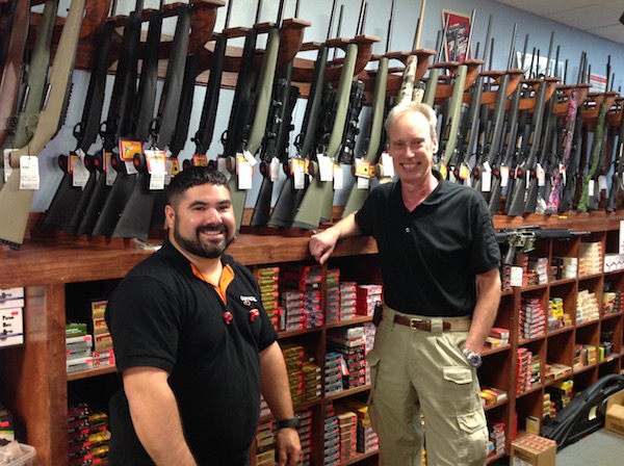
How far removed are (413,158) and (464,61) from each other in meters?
1.59

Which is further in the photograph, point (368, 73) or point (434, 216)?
point (368, 73)

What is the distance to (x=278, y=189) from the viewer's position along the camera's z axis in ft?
10.4

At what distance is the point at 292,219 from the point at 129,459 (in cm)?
124

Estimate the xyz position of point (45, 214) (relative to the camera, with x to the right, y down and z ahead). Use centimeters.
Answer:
(-105, -7, 224)

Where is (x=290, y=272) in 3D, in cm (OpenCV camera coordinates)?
(-9, 17, 253)

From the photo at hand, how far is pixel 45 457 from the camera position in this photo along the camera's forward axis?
1.70 metres

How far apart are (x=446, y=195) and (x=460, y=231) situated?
15 centimetres

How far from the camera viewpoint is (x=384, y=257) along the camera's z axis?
2.28 m

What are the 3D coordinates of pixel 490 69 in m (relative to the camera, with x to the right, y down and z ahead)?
(1.22, -1.12, 3.90)

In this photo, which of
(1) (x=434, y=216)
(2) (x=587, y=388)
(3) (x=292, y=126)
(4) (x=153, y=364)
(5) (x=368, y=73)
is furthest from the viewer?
(2) (x=587, y=388)

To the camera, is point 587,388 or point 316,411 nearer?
point 316,411

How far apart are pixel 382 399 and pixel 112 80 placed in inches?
69.9

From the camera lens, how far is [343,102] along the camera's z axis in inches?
105

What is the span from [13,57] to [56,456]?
48.0 inches

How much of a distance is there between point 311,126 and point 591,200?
9.92ft

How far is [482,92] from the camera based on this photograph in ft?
12.5

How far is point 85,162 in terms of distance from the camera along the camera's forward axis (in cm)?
213

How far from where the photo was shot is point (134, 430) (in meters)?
1.51

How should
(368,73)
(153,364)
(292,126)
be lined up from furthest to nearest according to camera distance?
(368,73)
(292,126)
(153,364)

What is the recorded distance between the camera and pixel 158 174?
6.75 ft

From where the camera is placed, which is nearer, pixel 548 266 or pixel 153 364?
pixel 153 364

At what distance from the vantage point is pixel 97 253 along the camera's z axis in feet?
6.03
